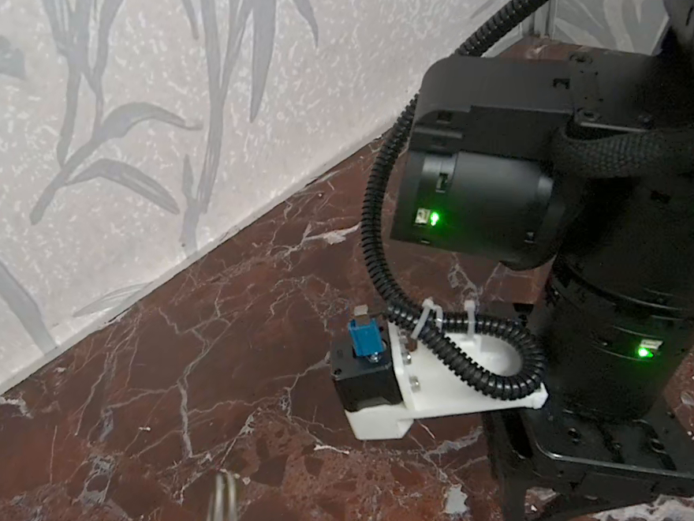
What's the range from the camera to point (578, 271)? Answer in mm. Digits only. 242
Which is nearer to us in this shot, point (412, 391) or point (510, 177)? point (510, 177)
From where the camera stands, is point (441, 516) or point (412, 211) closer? point (412, 211)
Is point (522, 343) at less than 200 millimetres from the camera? no
